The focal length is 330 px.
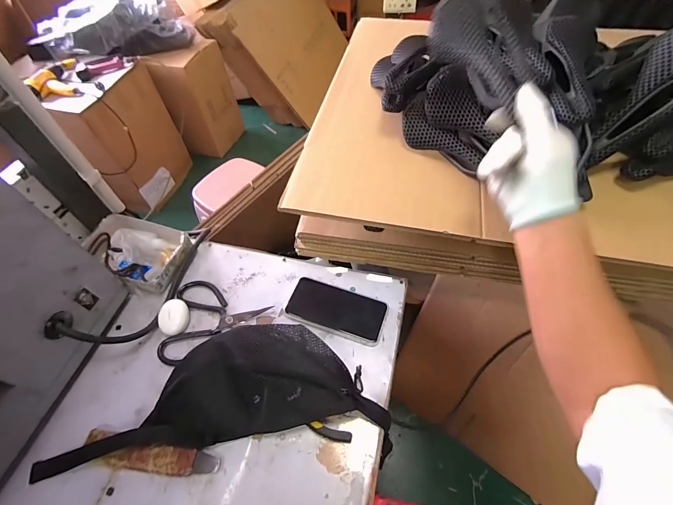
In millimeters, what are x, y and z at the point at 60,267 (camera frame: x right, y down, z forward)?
(-377, 20, 448)

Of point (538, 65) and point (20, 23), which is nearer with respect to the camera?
point (538, 65)

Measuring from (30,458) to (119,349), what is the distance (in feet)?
0.553

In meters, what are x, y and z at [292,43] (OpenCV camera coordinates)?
(-0.271, -1.289, 2.016)

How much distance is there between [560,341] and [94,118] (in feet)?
5.632

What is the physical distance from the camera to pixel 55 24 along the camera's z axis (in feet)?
4.672

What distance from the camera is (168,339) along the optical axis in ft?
1.741

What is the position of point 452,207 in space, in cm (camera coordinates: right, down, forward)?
(17.3, -6.8, 48.9)

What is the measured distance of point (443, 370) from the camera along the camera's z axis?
104.9 cm

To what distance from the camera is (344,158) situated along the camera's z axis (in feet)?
1.841

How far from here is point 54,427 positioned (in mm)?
483

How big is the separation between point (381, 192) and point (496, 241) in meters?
0.181

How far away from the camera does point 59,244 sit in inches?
17.76

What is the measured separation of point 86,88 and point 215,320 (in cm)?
141.2

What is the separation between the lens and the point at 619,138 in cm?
48.3

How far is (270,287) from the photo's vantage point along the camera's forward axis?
0.579m

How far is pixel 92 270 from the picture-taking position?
498mm

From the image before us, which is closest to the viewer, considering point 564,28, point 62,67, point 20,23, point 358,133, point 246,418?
point 246,418

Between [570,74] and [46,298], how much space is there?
80.1 cm

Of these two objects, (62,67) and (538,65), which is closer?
(538,65)

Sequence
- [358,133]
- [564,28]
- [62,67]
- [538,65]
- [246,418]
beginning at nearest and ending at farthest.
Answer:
[246,418] → [538,65] → [358,133] → [564,28] → [62,67]

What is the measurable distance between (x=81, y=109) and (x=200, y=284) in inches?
47.39

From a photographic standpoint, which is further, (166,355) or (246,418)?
(166,355)
